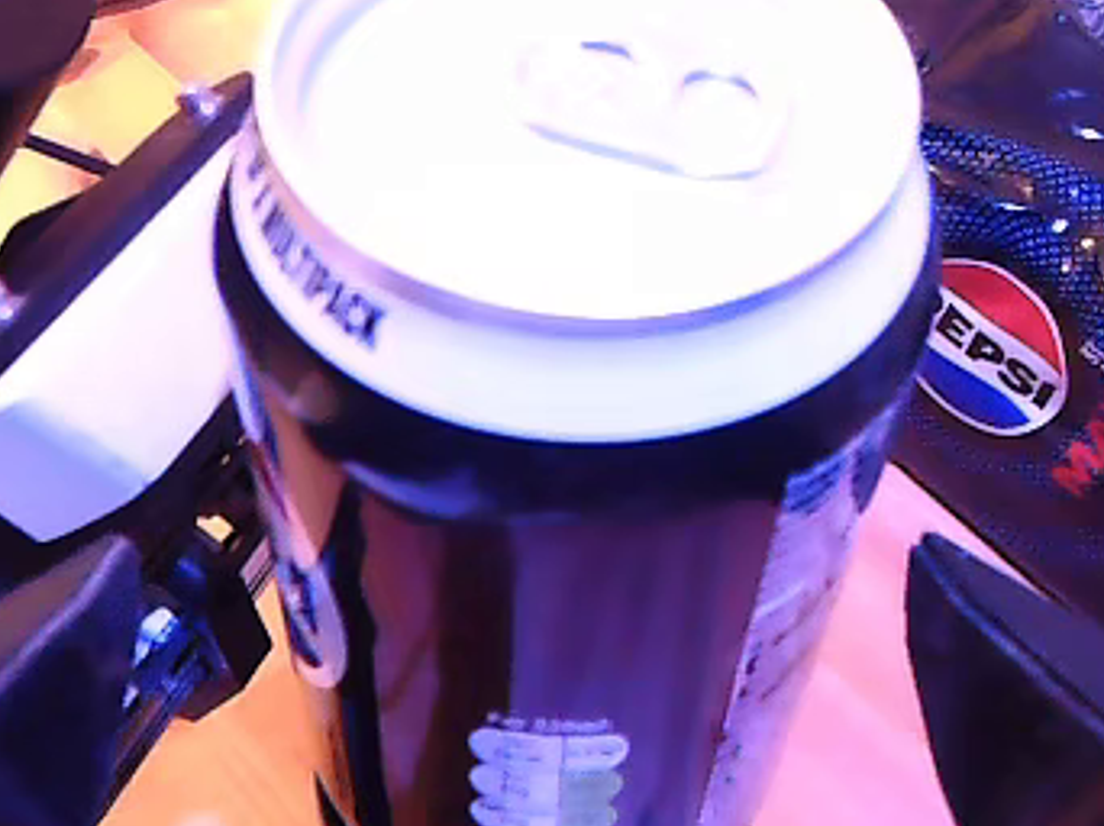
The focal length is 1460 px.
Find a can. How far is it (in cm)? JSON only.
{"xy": [576, 233], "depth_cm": 11.3}
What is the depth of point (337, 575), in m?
0.134
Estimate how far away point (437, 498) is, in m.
0.116
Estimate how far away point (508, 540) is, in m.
0.117
